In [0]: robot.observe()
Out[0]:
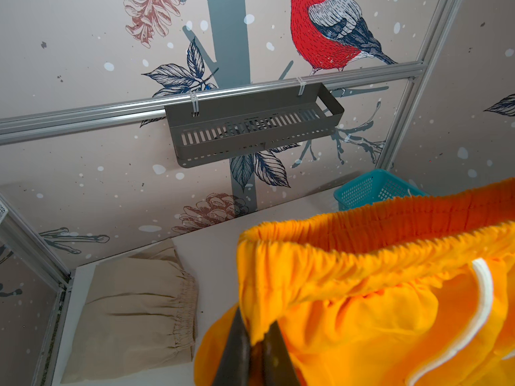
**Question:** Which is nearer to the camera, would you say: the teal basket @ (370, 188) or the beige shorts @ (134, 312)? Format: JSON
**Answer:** {"value": "beige shorts"}

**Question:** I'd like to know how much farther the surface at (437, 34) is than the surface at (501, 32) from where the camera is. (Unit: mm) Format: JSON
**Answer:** {"value_mm": 114}

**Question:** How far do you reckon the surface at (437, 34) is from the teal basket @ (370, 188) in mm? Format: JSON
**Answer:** {"value_mm": 474}

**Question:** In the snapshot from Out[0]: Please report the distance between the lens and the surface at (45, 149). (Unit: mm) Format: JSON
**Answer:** {"value_mm": 483}

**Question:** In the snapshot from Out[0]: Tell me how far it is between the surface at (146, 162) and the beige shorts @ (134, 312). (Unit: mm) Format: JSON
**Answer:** {"value_mm": 344}

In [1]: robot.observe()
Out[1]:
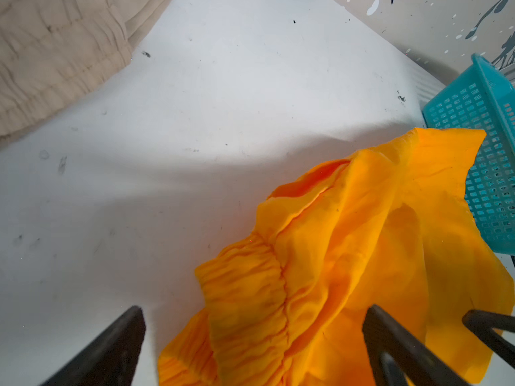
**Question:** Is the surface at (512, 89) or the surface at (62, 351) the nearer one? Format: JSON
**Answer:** {"value": "surface at (62, 351)"}

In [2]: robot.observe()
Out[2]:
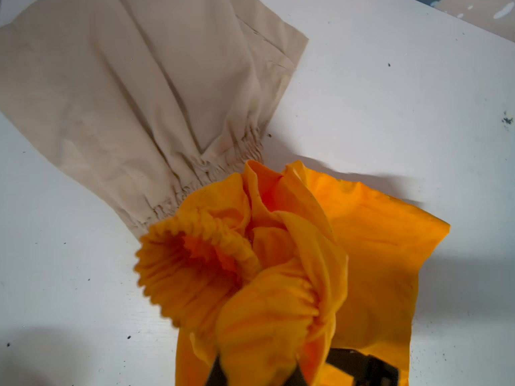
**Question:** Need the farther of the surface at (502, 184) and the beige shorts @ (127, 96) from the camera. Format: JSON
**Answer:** {"value": "surface at (502, 184)"}

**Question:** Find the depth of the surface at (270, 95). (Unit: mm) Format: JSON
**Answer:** {"value_mm": 290}

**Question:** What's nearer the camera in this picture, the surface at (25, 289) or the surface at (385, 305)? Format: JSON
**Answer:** {"value": "surface at (25, 289)"}

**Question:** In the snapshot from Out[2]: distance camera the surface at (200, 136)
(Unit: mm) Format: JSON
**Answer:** {"value_mm": 242}

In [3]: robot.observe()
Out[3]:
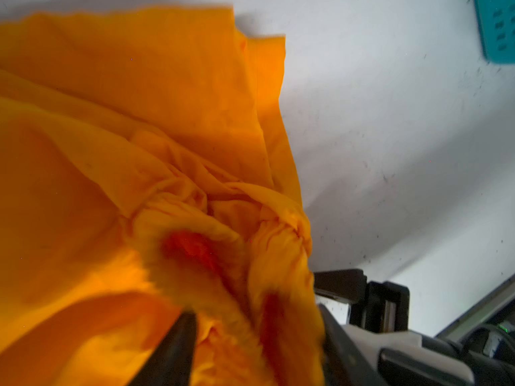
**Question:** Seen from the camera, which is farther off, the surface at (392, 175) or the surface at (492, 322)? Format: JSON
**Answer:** {"value": "surface at (492, 322)"}

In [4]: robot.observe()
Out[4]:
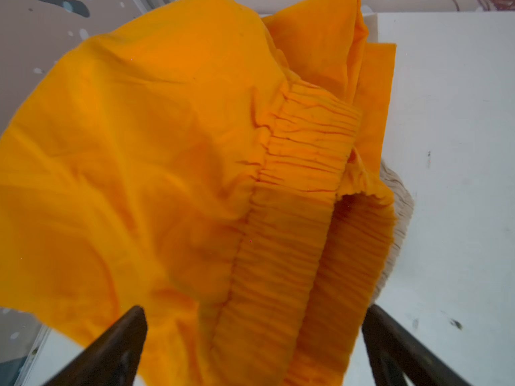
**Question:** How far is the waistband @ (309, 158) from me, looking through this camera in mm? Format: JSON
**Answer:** {"value_mm": 104}

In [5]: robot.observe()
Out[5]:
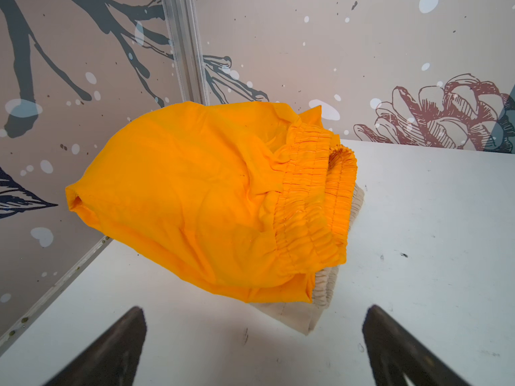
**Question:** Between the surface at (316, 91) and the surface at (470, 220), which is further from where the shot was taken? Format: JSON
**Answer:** {"value": "surface at (316, 91)"}

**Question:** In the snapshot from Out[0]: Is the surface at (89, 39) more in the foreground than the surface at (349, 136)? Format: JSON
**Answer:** {"value": true}

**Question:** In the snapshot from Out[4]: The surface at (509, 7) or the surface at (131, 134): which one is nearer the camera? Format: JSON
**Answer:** {"value": "surface at (131, 134)"}

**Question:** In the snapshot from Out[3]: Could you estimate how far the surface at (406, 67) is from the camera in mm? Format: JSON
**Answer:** {"value_mm": 220}

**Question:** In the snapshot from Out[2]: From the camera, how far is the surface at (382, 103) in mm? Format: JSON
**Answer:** {"value_mm": 359}

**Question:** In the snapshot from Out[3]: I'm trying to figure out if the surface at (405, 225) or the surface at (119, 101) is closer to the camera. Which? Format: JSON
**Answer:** {"value": "surface at (119, 101)"}

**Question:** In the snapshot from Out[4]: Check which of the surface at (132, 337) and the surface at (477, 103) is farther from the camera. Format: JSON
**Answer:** {"value": "surface at (477, 103)"}

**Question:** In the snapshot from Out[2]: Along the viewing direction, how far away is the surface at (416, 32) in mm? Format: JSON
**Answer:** {"value_mm": 372}

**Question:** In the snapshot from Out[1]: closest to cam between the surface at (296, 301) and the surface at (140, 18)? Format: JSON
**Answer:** {"value": "surface at (296, 301)"}

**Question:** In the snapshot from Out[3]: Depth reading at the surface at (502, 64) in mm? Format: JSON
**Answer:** {"value_mm": 264}

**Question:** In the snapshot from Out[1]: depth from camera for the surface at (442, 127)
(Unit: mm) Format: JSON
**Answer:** {"value_mm": 445}

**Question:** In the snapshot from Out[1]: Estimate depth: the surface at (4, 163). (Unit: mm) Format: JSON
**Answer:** {"value_mm": 125}

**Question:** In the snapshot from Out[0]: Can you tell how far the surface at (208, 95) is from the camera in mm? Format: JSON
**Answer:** {"value_mm": 512}

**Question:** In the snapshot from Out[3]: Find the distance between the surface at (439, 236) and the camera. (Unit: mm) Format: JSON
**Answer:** {"value_mm": 280}

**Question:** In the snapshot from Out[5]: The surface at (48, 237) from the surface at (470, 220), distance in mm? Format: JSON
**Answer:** {"value_mm": 507}

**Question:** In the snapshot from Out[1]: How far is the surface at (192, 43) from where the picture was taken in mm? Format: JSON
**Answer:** {"value_mm": 214}

